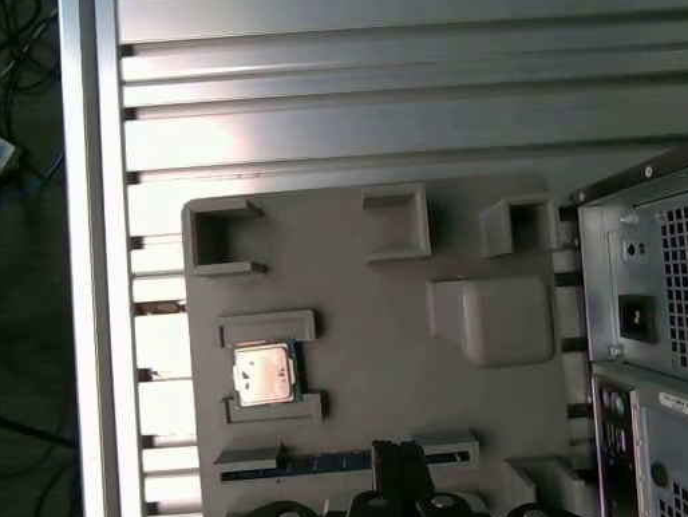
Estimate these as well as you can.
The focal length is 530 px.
200 mm — is the spot at pixel (493, 78) closer than that to the camera?
=> no
how much behind the spot at pixel (123, 261) is the spot at pixel (36, 15)
=> Roughly 876 mm farther from the camera.
Could you estimate how far the spot at pixel (30, 204) is from the camera?
=> It's roughly 1187 mm from the lens.
Distance of the spot at pixel (264, 164) from the lens?
=> Looks like 327 mm.
What's the depth of the spot at pixel (200, 81) in this frame?
=> The depth is 329 mm.
